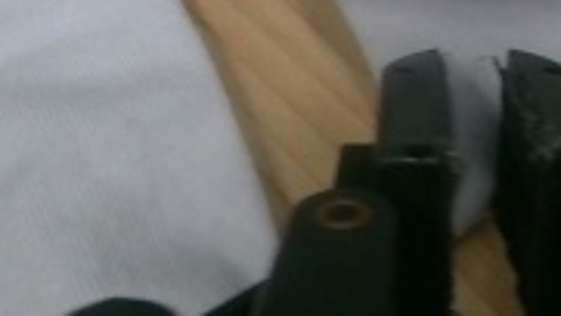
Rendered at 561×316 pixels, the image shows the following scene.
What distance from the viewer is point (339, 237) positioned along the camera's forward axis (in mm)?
68

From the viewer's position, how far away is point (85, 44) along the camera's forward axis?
4.72 inches

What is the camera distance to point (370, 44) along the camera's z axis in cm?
10.4

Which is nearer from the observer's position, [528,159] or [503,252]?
[528,159]

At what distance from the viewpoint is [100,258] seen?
4.32 inches

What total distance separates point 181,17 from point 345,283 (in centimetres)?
7.1

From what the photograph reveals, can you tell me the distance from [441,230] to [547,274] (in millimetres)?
13

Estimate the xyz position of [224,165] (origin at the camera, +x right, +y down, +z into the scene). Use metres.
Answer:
(-0.008, 0.001, 0.112)

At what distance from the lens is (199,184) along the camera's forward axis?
0.11 m

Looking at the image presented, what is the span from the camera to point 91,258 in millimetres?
110

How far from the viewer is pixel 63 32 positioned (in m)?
0.12

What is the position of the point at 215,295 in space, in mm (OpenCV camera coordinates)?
(-9, 19, 103)

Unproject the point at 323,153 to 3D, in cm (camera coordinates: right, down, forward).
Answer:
(0.8, -0.1, 11.8)

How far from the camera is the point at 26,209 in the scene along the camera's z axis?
0.12 m

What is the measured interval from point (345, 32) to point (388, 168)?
0.04 meters

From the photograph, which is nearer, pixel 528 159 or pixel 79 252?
pixel 528 159

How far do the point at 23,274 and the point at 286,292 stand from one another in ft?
0.21

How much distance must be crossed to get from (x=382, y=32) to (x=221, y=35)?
0.112 ft

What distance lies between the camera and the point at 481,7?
99 millimetres

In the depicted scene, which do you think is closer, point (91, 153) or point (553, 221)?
point (553, 221)

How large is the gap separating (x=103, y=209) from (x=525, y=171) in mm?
66
